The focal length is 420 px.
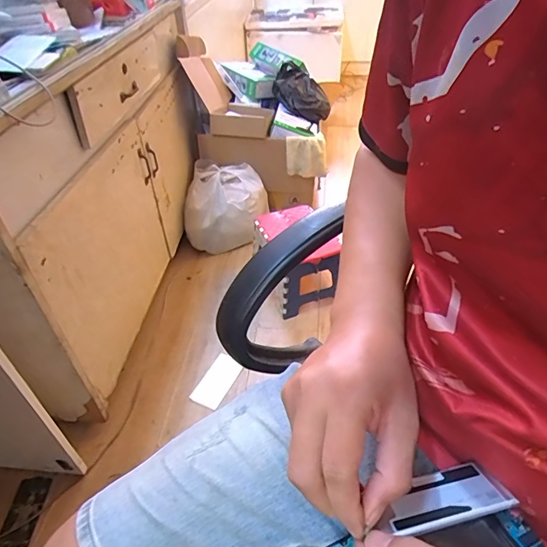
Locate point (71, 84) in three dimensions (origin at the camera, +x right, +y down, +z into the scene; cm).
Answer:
(-40.3, -37.5, 87.3)

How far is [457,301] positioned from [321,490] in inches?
6.42

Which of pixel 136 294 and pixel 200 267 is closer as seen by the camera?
pixel 136 294

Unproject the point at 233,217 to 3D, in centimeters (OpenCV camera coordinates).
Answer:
(-13.6, -19.2, 147.4)

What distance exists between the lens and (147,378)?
118.0cm

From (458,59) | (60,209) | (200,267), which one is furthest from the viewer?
(200,267)

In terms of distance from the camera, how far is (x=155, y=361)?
1.222 m

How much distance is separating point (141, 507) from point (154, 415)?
0.744 m

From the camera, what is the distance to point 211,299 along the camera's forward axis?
1427mm

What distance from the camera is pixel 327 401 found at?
25.6cm

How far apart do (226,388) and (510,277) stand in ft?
3.248

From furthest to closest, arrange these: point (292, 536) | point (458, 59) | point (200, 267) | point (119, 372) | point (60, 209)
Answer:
point (200, 267) > point (119, 372) > point (60, 209) > point (292, 536) > point (458, 59)

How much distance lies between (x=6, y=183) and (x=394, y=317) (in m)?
0.744

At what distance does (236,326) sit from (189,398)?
693 mm

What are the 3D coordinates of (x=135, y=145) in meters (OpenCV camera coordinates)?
(-0.374, -0.345, 1.177)

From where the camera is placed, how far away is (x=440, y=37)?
251 mm

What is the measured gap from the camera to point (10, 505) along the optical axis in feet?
3.114

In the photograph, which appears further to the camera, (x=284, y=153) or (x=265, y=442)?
(x=284, y=153)

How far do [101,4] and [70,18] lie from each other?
0.160 metres

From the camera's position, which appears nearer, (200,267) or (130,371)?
(130,371)

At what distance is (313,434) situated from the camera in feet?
0.850

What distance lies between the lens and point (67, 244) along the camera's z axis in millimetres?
889

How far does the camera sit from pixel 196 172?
160.1 cm
